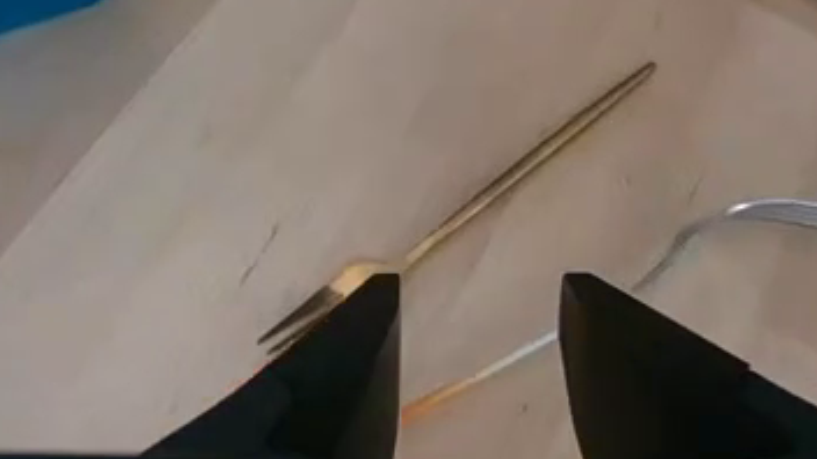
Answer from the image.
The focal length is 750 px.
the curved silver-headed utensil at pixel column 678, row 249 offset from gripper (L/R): right 3 inches
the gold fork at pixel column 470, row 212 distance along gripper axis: 6 inches
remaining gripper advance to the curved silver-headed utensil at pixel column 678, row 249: 6 inches
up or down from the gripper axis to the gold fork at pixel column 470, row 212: down
